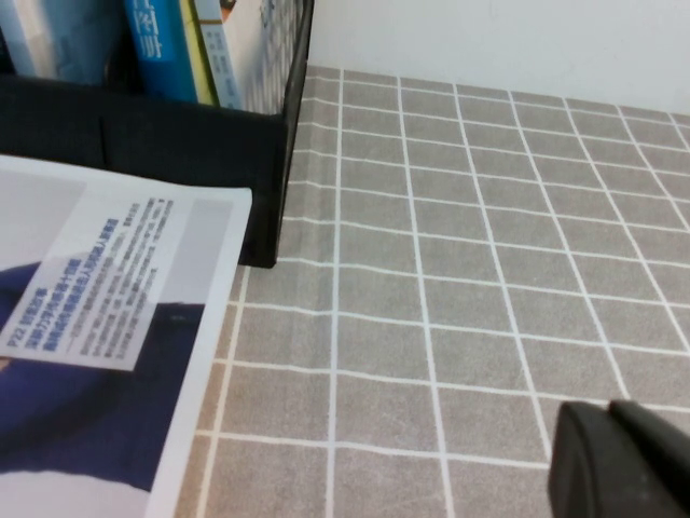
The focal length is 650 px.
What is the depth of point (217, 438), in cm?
27.1
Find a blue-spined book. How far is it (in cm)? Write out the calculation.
Pixel: (156, 24)
Endpoints: (138, 55), (186, 46)
Size in pixels = sqrt((186 - 138)**2 + (55 - 46)**2) = 49 px
True size ~ 2.3 cm
Distance = focal length * true size / size in pixels = 650 * 2.3 / 49 = 30.5 cm
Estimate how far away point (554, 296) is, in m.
0.380
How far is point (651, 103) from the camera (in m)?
0.584
